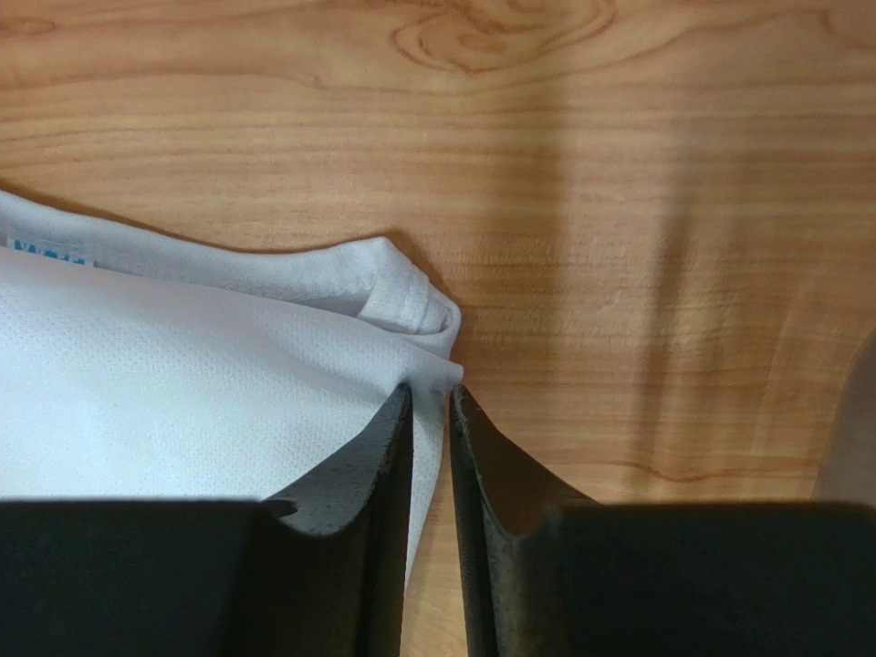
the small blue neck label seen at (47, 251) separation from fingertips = 10.8 cm
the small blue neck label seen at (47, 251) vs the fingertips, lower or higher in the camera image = higher
